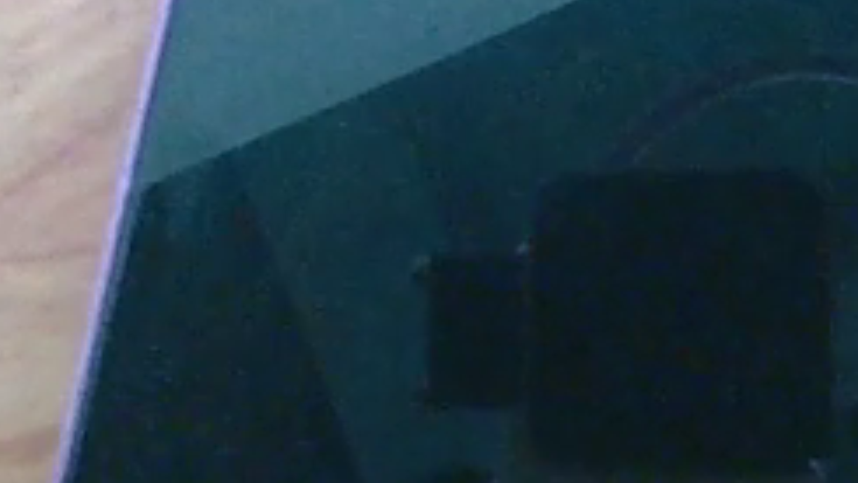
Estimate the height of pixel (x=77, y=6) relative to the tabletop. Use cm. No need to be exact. 0 centimetres.
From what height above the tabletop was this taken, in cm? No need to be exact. 11 centimetres.
